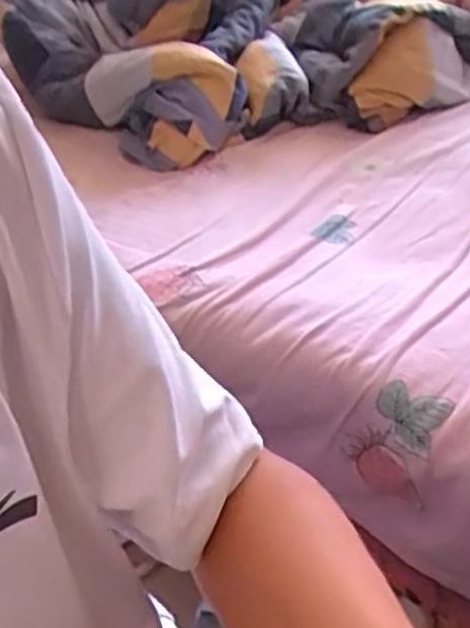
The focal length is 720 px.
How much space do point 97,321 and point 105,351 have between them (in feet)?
0.041

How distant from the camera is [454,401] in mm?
695

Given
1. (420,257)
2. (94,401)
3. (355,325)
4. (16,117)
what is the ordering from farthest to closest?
(420,257), (355,325), (94,401), (16,117)

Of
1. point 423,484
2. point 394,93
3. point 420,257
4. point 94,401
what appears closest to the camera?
point 94,401

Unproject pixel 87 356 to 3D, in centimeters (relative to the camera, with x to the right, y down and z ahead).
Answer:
(-5.6, 1.6, 27.6)

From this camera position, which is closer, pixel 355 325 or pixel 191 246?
pixel 355 325

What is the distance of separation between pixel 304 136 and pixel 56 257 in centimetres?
97.0

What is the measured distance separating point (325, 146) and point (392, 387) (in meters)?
0.539

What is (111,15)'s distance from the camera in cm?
139.6

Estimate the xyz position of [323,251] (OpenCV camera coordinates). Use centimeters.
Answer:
(11.4, -8.1, 92.2)

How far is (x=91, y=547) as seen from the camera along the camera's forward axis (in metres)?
0.313

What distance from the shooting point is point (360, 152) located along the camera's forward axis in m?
1.115

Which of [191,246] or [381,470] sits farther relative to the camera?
[191,246]

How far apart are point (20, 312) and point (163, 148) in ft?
3.072

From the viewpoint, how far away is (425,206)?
0.979 metres

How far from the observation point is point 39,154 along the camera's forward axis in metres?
0.254

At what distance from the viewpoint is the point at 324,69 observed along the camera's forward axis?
3.960ft

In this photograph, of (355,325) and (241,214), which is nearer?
(355,325)

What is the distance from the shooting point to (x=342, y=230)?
3.113 feet

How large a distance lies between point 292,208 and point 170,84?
1.063 feet

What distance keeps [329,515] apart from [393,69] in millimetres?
953

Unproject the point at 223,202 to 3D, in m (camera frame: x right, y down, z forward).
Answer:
(-0.016, -0.165, 1.061)

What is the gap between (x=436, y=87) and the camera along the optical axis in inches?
46.09
